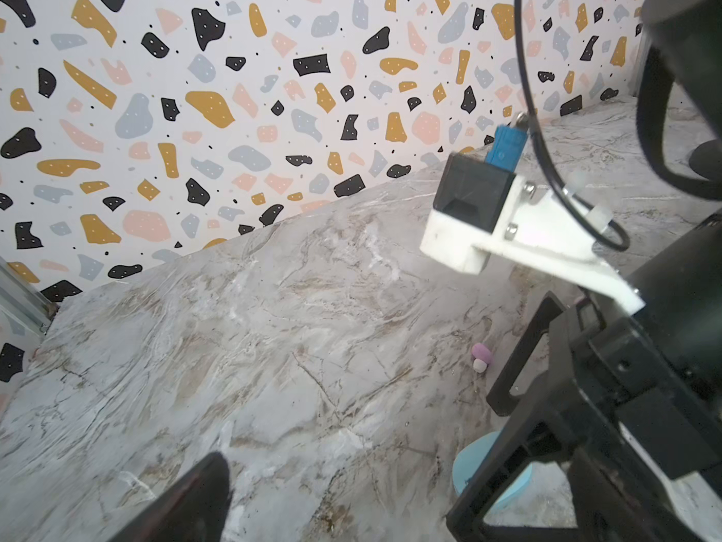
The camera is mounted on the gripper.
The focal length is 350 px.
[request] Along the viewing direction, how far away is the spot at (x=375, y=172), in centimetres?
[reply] 65.5 cm
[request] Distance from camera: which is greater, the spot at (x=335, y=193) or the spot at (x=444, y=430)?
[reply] the spot at (x=335, y=193)
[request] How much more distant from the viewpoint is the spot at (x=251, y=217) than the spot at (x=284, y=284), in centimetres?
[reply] 14.3 cm
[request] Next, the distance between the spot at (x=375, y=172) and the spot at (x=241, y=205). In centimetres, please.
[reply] 24.4 cm
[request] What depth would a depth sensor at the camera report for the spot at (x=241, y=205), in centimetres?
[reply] 62.0 cm
